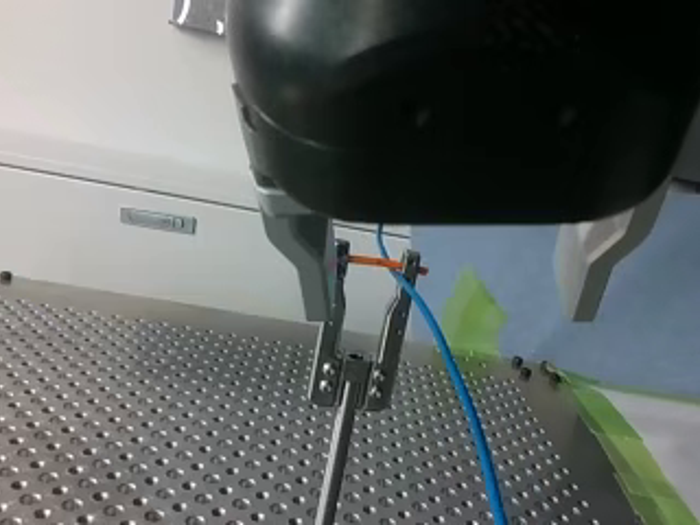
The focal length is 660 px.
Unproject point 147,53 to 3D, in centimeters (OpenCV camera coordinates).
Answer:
(-37.8, -39.2, 129.8)

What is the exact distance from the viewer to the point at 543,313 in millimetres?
907

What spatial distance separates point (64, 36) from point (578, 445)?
1204 millimetres

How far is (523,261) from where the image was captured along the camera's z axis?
100.2 cm

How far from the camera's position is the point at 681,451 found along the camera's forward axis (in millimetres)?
523

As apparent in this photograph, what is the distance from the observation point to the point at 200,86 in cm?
130.5

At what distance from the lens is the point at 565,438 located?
507 mm

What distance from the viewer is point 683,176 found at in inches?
46.24

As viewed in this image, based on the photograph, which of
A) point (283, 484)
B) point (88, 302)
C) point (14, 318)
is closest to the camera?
point (283, 484)

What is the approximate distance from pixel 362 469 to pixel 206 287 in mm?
749

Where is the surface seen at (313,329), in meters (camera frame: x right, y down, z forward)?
(-0.035, 0.066, 0.654)

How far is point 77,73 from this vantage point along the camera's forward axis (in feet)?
4.296

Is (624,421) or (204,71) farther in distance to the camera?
(204,71)

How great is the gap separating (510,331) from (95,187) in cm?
68.2

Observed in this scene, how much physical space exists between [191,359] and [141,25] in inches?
37.47

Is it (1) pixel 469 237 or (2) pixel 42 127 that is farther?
(2) pixel 42 127

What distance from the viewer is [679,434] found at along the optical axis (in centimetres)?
56.2

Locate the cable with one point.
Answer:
(451,370)
